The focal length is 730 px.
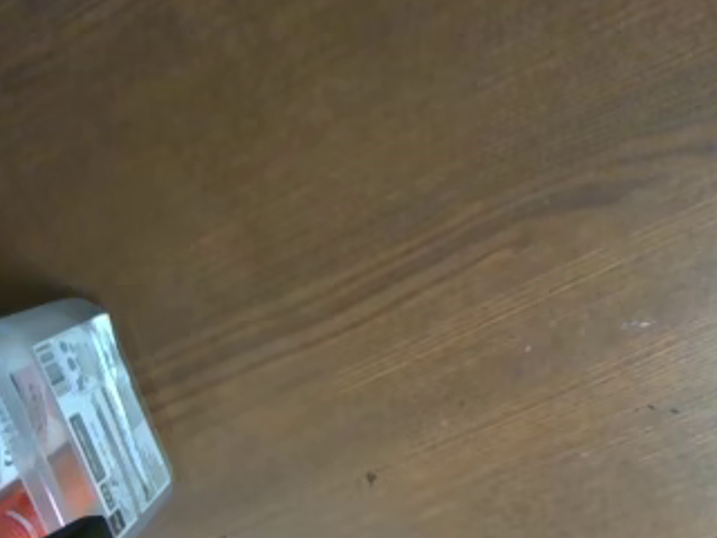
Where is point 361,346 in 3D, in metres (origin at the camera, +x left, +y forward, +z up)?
(-0.003, 0.355, -0.038)

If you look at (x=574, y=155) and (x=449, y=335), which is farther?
(x=449, y=335)

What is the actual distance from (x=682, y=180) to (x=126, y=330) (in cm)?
27.6

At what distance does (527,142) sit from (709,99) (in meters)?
0.081

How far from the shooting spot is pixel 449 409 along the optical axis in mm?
352

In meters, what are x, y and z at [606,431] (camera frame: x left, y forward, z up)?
(-0.121, 0.338, -0.079)

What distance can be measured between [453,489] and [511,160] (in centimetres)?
16.6

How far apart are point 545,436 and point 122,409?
7.82 inches

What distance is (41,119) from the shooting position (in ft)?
1.206

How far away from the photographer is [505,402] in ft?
1.134

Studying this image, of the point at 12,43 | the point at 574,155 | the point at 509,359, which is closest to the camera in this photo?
the point at 574,155

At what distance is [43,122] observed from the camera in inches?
14.47

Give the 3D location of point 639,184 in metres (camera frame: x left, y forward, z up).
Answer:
(-0.127, 0.314, 0.038)

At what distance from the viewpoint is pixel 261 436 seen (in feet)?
1.232

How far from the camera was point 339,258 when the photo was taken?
349mm

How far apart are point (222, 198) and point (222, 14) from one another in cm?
8.2

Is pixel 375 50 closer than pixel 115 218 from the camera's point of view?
Yes

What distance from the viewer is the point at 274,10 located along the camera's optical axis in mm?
334

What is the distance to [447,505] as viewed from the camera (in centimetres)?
36.2

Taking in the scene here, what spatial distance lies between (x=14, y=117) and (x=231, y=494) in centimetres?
21.0

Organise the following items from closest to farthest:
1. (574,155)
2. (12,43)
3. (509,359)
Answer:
(574,155) < (509,359) < (12,43)

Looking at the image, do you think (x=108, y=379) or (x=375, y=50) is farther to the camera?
(x=108, y=379)

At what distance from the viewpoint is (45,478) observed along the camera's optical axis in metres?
0.293
